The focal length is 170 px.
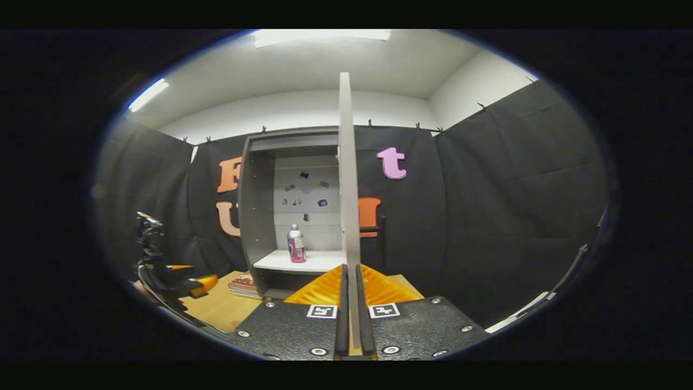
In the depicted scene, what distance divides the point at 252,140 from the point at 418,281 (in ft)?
4.136

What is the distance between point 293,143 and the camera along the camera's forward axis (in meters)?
0.457

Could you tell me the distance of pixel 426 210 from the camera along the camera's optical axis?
0.957 meters

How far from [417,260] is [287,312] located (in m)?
1.051

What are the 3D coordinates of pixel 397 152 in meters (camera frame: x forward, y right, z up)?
(0.991, 0.331, 0.416)

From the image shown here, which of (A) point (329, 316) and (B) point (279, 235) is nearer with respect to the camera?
(A) point (329, 316)

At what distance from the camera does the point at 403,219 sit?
0.959 m

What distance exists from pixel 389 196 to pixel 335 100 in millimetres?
1090

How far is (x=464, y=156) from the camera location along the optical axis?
78.4 cm

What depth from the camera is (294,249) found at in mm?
509

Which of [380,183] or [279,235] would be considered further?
[380,183]

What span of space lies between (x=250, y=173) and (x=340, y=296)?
544 millimetres

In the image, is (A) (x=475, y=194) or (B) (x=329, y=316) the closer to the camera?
(B) (x=329, y=316)

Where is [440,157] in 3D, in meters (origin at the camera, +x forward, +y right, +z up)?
(0.984, 0.681, 0.412)

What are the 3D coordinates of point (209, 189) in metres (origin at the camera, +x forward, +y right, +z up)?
(0.835, -0.989, 0.149)

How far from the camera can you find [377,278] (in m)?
0.115

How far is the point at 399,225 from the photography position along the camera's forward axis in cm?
95.6

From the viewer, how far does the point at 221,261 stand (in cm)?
86.3

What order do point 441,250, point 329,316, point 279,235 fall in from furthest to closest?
point 441,250 → point 279,235 → point 329,316

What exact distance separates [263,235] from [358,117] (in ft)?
3.836

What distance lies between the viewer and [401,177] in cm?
98.1

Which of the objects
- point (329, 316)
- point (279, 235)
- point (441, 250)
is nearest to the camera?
point (329, 316)

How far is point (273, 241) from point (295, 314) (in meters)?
0.654
